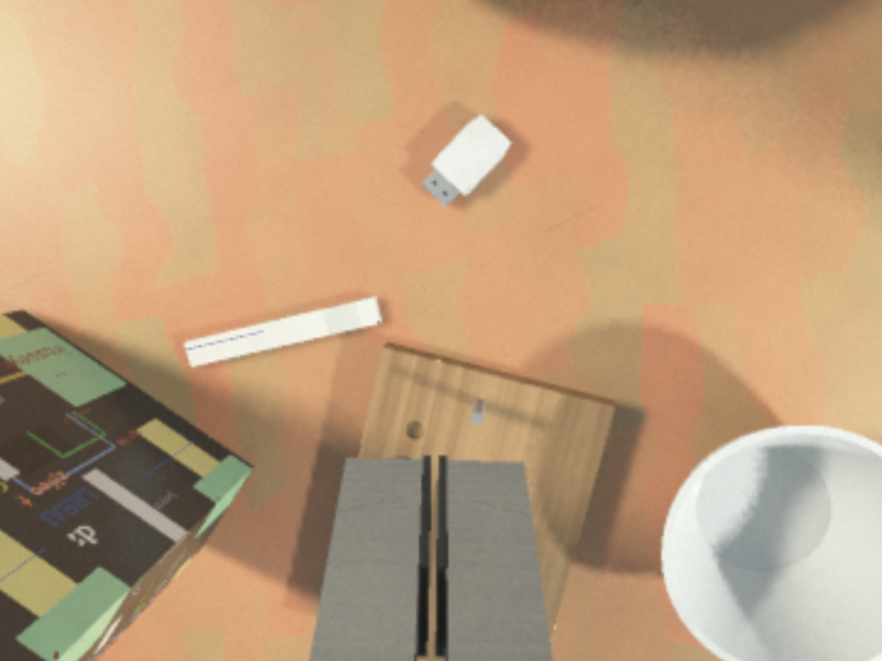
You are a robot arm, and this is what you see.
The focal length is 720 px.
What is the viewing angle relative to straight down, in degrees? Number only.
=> 11
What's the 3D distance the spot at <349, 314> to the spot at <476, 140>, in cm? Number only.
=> 9.1
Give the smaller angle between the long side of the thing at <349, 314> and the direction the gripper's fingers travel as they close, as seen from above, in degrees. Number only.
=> 15
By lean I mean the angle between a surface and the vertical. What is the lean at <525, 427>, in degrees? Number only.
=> 90
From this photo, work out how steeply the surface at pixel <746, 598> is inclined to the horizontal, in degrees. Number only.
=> 63
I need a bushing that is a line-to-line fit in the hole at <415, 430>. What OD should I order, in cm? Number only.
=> 0.8
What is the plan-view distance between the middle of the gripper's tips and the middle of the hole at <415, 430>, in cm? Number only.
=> 5.5
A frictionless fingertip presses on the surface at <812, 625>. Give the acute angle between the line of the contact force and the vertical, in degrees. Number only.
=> 65
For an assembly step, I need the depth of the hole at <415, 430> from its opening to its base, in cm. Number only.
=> 0.3
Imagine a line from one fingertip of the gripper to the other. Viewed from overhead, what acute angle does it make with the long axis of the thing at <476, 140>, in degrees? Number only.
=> 47
